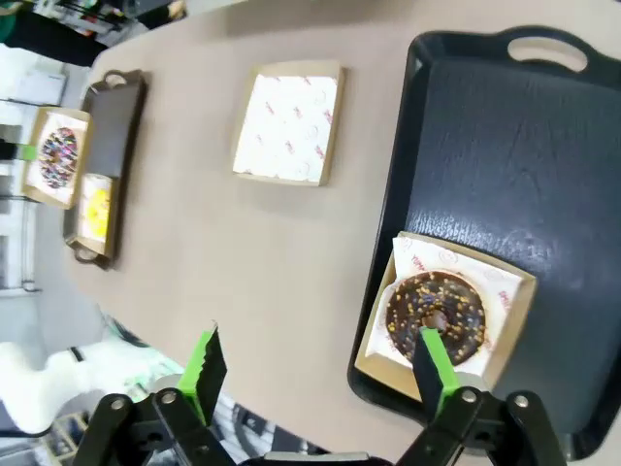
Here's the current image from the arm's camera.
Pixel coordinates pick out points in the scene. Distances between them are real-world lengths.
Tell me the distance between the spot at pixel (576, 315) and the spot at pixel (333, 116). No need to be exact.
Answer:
roughly 33 cm
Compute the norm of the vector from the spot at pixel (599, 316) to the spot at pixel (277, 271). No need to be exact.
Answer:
roughly 36 cm
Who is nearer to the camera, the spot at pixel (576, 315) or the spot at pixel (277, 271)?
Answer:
the spot at pixel (576, 315)
